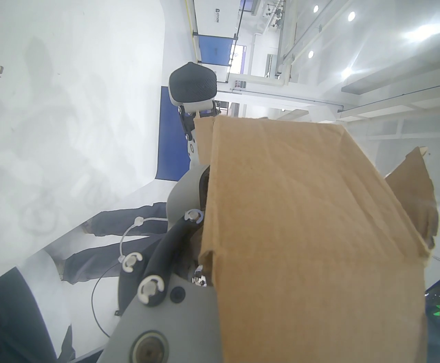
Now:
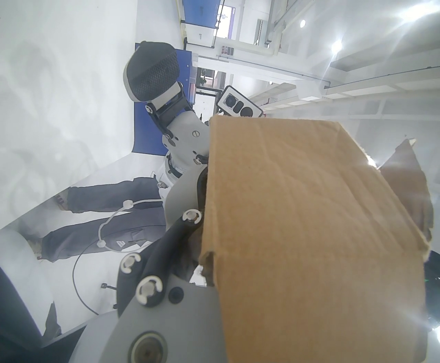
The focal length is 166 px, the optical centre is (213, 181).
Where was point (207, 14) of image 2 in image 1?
[221, 54]
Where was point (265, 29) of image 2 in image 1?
[275, 62]
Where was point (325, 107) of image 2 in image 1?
hidden
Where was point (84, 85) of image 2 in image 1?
[119, 124]
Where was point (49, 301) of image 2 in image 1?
[67, 323]
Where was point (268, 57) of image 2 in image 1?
[279, 87]
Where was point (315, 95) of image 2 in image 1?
[329, 119]
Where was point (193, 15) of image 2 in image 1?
[209, 55]
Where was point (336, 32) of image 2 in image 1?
[345, 58]
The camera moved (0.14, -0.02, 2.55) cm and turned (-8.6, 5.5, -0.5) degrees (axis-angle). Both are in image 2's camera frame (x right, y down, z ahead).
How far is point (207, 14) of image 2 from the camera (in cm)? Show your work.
In image 1: (221, 54)
Lens distortion: too large to triangulate
Estimated depth ≈ 365.8 cm
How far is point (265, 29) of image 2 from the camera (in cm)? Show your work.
In image 1: (275, 62)
Lens distortion: too large to triangulate
Estimated depth ≈ 528.1 cm
